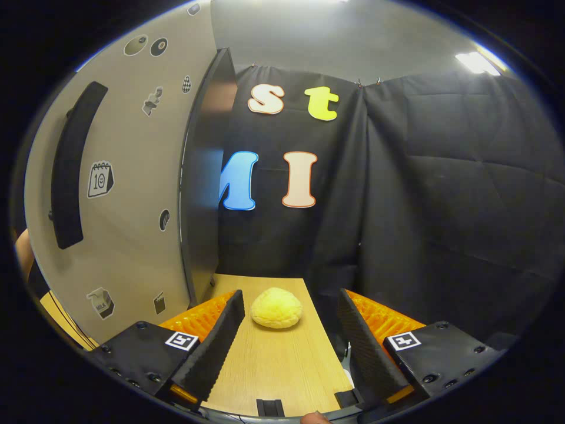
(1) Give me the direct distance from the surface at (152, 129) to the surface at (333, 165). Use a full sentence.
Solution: The actual distance between the surface at (152, 129) and the surface at (333, 165) is close to 79.2 centimetres.
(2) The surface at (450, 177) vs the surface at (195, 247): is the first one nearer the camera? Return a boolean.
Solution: False
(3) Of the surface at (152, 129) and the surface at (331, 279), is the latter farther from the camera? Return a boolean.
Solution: True
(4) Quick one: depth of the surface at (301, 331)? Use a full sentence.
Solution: The distance between the lens and the surface at (301, 331) is 44.5 centimetres.
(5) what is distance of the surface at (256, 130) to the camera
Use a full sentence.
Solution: The z-distance from the camera to the surface at (256, 130) is 80.3 centimetres.
